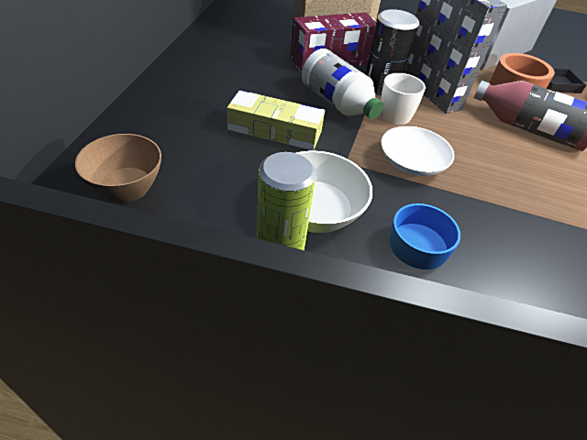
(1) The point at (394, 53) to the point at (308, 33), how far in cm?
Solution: 15
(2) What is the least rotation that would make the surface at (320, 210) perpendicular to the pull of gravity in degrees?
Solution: 0
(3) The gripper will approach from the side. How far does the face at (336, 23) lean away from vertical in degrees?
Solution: 90
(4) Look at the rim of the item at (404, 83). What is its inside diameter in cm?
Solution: 6
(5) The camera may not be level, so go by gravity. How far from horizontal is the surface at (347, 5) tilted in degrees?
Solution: 90
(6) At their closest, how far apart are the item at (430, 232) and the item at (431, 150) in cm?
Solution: 7
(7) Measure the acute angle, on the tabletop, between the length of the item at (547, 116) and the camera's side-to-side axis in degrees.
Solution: 32
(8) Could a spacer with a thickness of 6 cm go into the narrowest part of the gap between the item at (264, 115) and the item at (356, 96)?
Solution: no
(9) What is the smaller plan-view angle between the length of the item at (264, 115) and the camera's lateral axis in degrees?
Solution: 16
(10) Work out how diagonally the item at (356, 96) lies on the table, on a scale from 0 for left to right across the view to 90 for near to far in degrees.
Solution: 53
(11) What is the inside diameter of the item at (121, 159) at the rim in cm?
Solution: 9
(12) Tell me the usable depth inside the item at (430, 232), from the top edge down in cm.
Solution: 3
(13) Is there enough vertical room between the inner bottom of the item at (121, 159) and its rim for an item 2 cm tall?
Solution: yes
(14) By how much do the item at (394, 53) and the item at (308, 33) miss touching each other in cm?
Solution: 5
